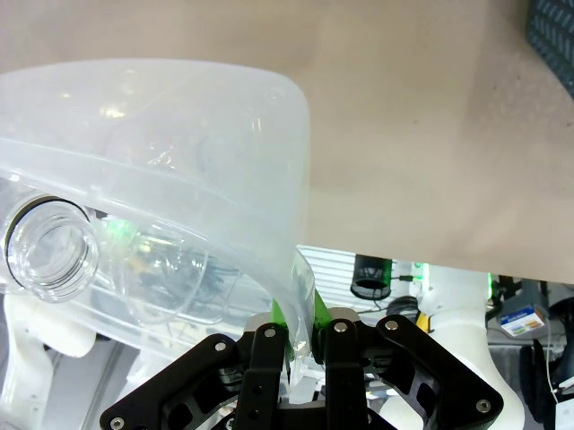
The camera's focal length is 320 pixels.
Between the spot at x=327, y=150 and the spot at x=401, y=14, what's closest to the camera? The spot at x=401, y=14
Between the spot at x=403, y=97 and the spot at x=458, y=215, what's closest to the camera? The spot at x=403, y=97
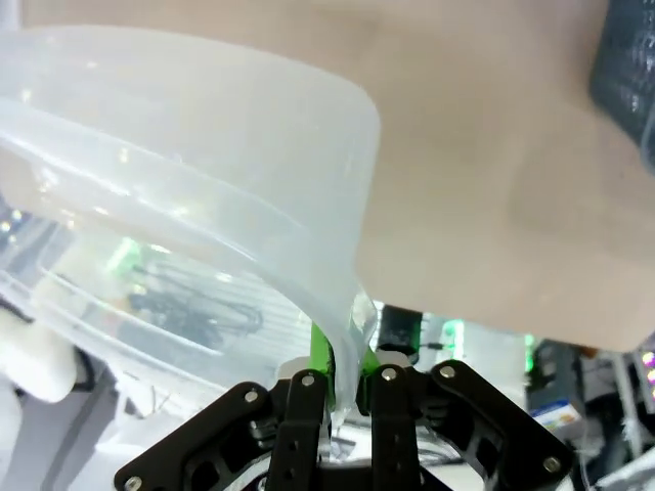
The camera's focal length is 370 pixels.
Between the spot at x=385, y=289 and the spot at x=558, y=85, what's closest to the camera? The spot at x=558, y=85
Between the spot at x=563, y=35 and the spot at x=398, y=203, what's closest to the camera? The spot at x=563, y=35
